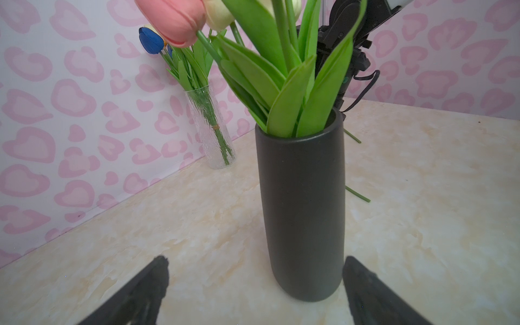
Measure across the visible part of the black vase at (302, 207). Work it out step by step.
Actual size ≈ 7.3 cm
Endpoints: (263, 211), (344, 203)
Apparent size = √((344 - 263)² + (211 - 203)²) = 81 px
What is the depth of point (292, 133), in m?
0.129
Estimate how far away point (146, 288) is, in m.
0.075
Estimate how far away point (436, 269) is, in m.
0.227
